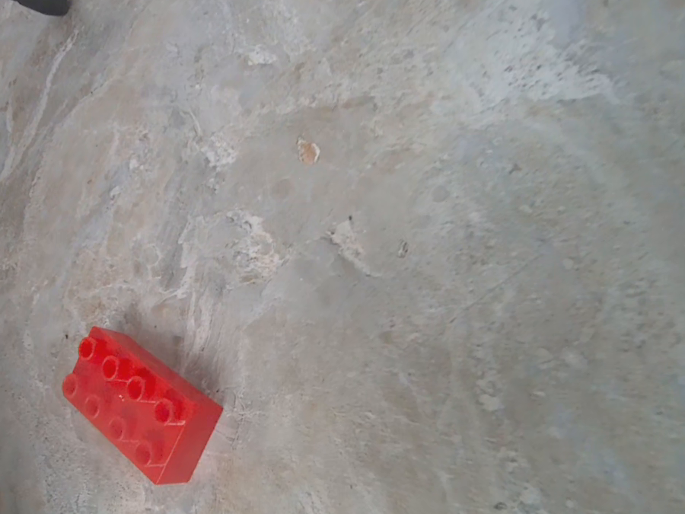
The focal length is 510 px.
- Distance of the red brick at column 139, row 405 from the lens?
1) 17.6 cm 2) 29.3 cm 3) 10.6 cm
- 1) 17.6 cm
- Distance of the spot at pixel column 450, row 97 from the lens?
1) 18.9 cm 2) 27.8 cm 3) 12.8 cm
- 1) 18.9 cm
- Distance of the spot at pixel column 2, row 253 from the lens?
1) 26.2 cm 2) 16.6 cm
- 1) 26.2 cm
- Distance of the spot at pixel column 304, row 271 from the lens?
1) 19.0 cm 2) 10.0 cm
- 1) 19.0 cm
- Distance of the spot at pixel column 616, row 223 from the lens?
1) 33.2 cm 2) 68.6 cm 3) 16.0 cm
- 3) 16.0 cm
- Distance of the spot at pixel column 363, row 298 from the lens?
1) 18.0 cm 2) 10.0 cm
- 1) 18.0 cm
